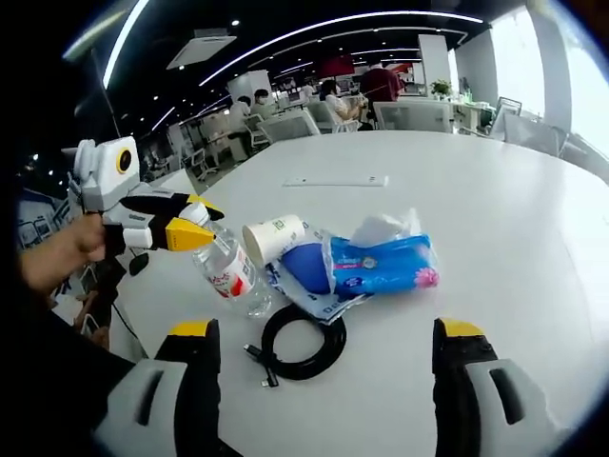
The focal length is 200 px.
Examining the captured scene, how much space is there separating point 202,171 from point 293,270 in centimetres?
471.0

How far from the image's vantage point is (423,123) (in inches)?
35.22

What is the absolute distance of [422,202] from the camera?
0.389 metres

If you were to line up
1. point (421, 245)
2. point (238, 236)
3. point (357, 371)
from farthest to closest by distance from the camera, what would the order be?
point (238, 236)
point (421, 245)
point (357, 371)

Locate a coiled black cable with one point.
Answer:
[304,343]

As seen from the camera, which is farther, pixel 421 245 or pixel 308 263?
pixel 308 263

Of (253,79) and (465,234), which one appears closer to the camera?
(465,234)

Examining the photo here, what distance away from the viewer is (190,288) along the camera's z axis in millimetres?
338

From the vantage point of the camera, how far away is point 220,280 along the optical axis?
0.201 meters

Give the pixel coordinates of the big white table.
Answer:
(477, 190)

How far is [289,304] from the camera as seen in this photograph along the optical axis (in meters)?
0.274

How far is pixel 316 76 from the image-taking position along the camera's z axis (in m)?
2.650

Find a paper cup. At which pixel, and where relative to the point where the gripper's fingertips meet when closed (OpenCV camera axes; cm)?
(271,238), offset (-8.4, -4.7, 15.8)

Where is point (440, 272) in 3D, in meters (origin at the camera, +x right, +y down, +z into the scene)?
(0.175, 0.059, 0.255)

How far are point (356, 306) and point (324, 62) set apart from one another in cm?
358.5

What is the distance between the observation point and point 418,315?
0.716 ft

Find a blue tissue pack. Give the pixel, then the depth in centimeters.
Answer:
(381,262), 23.4 centimeters

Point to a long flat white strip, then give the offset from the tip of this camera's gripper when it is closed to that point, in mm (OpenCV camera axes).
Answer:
[335,181], offset (27, -196, 415)

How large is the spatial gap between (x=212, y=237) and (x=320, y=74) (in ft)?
11.654

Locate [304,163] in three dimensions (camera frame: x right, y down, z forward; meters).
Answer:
(-0.066, -0.258, 0.717)

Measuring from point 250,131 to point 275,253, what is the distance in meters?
3.343

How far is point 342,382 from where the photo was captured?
178mm
